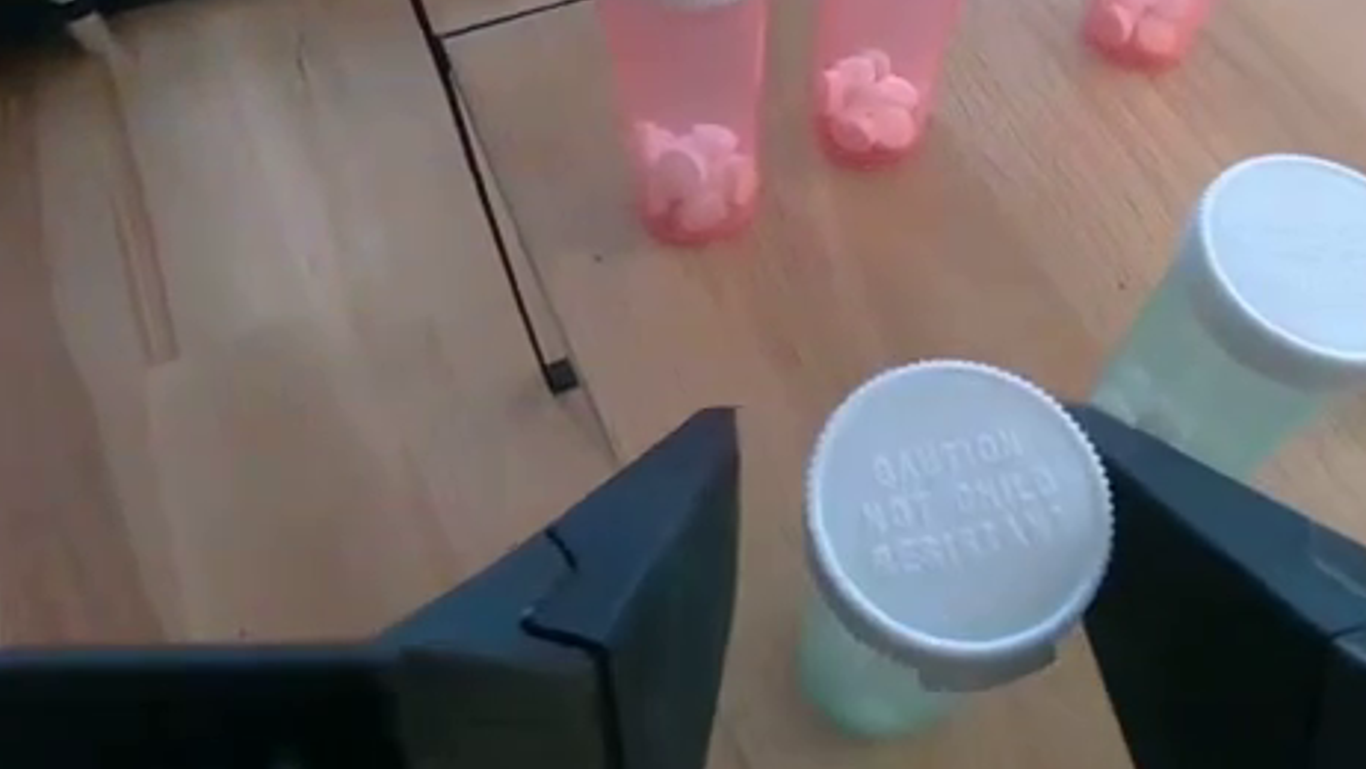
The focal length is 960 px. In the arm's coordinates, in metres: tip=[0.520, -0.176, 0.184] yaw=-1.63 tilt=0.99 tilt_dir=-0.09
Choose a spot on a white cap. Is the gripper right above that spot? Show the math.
White cap: pixel (956, 471)
Where the gripper would land: (913, 439)
Gap right in the picture: about 0.000 m
Gap up in the picture: about -0.014 m
Picture right, in the arm's axes = (cos(yaw), sin(yaw)) = (cos(-1.63), sin(-1.63)) = (-0.059, -0.998)
Picture up, in the arm's axes = (-sin(yaw), cos(yaw)) = (0.998, -0.059)
Move = gap right * picture right + gap up * picture up = 0.000 * (-0.059, -0.998) + (-0.014) * (0.998, -0.059) = (-0.014, 0.001) m
Goal = tip + move = (0.520, -0.176) + (-0.014, 0.001) = (0.506, -0.175) m
Length of the move = sqrt((-0.014)^2 + 0.001^2) = 0.014 m
Lined up (within 0.02 m)? 0.014 < 0.02, so yes
